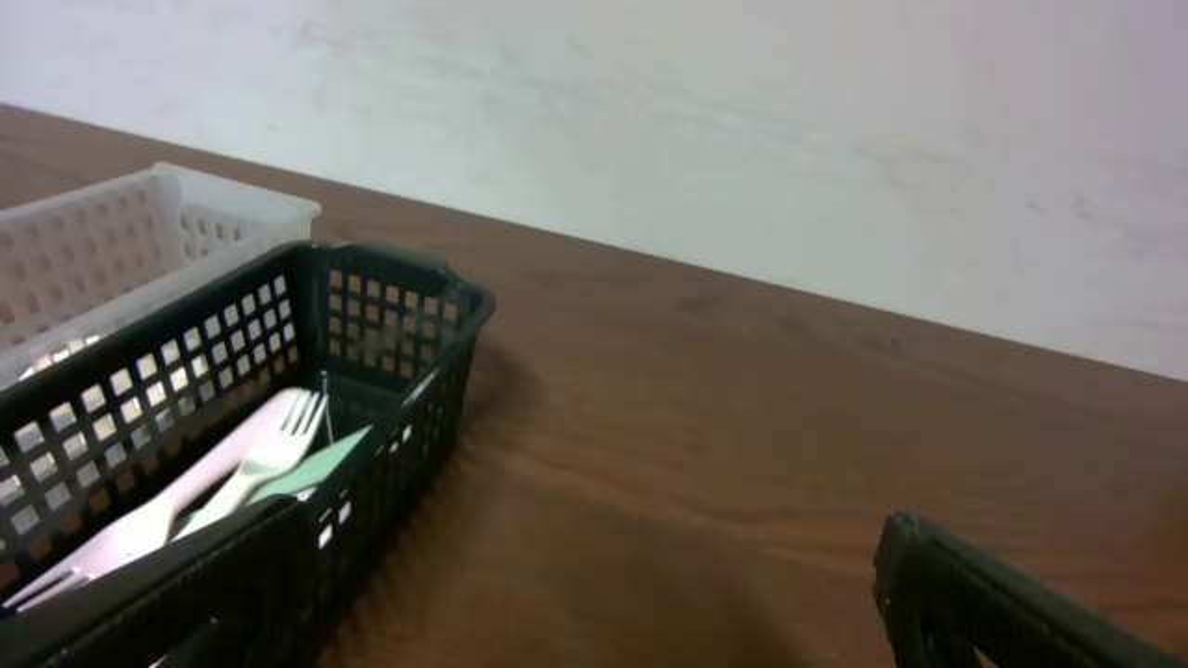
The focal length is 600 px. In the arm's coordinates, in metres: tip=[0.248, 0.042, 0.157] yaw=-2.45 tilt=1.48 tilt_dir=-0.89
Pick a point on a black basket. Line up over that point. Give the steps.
Black basket: at (244, 353)
Going straight down, the gripper lands: below the image
Offset right in the image ~ -0.174 m
Offset up in the image ~ 0.205 m
Image right, in the arm's axes = (cos(yaw), sin(yaw)) = (cos(-2.45), sin(-2.45)) = (-0.770, -0.638)
Image up, in the arm's axes = (-sin(yaw), cos(yaw)) = (0.638, -0.770)
Move = offset right * image right + offset up * image up = -0.174 * (-0.770, -0.638) + 0.205 * (0.638, -0.770) = (0.265, -0.047) m
New position = tip + move = (0.248, 0.042) + (0.265, -0.047) = (0.513, -0.005) m
Length of the move = sqrt(0.265**2 + (-0.047)**2) = 0.269 m
Lined up already (within 0.02 m)? 0.269 >= 0.02, so no
